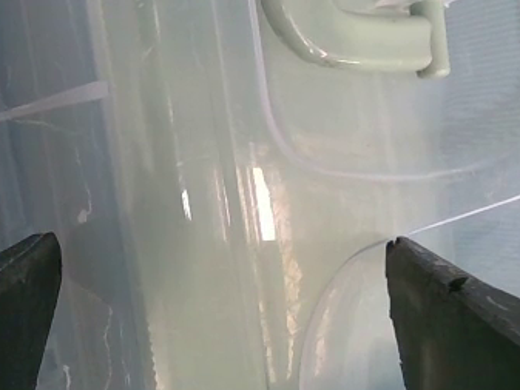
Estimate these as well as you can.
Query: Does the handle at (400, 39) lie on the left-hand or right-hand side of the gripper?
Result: Relative to the end effector, the handle at (400, 39) falls on the right.
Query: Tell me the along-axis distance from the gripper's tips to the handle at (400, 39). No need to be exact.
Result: Counting only the direction the gripper points, the handle at (400, 39) is ahead of the jaw tips by 2 inches.
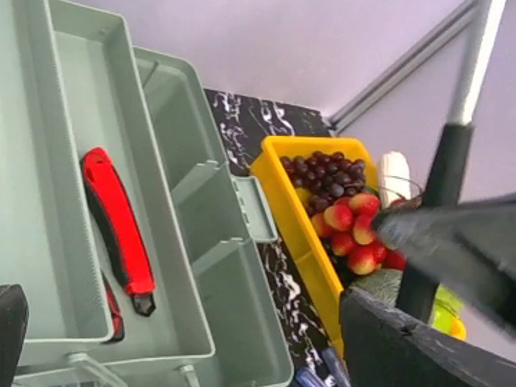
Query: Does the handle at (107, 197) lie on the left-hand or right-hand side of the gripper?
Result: Relative to the end effector, the handle at (107, 197) falls on the left.
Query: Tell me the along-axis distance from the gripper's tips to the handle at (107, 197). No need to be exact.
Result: Counting only the direction the gripper points, the handle at (107, 197) is ahead of the jaw tips by 10 inches.
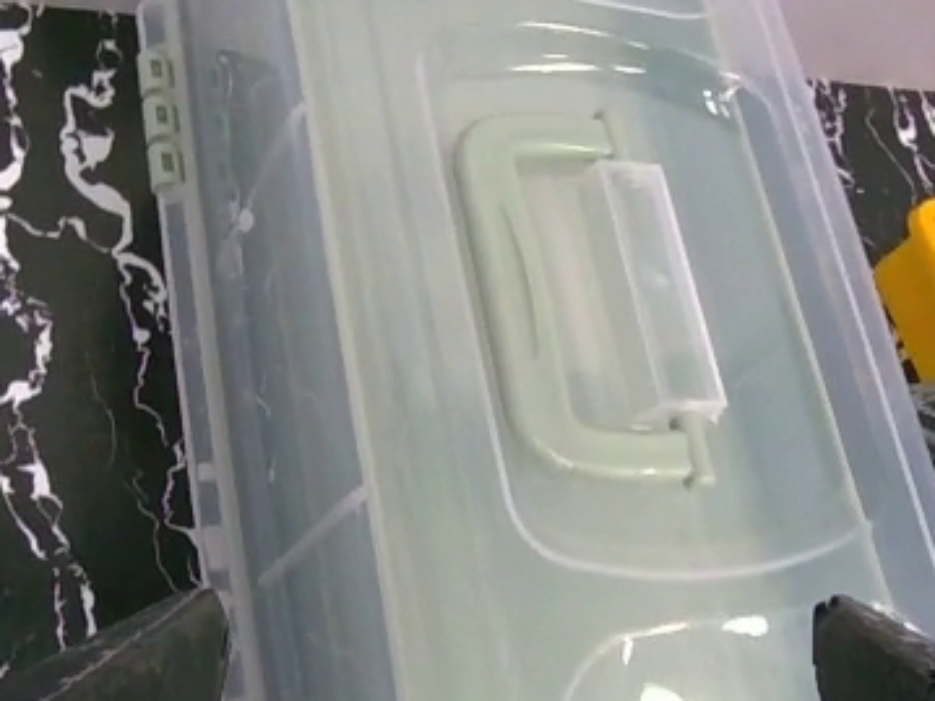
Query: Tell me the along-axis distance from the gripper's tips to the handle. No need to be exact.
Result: Counting only the direction the gripper points, the handle is ahead of the jaw tips by 7 inches.
